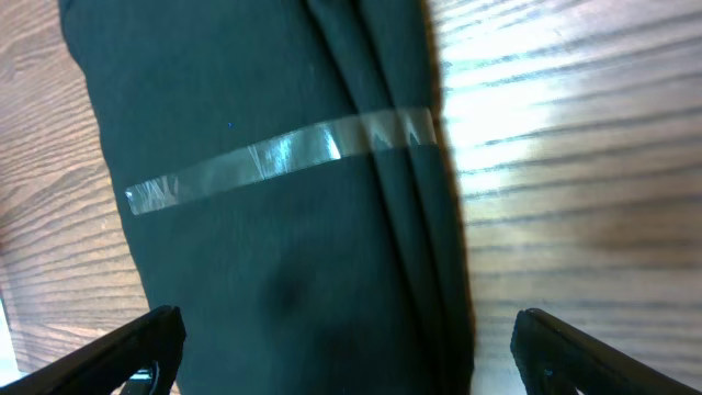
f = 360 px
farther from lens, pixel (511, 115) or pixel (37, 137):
pixel (37, 137)
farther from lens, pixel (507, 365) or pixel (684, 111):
pixel (507, 365)
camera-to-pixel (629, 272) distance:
11.8 centimeters
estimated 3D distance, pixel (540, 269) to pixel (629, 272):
2.6 centimeters
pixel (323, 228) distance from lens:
14.0 centimeters
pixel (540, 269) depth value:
12.9 centimeters
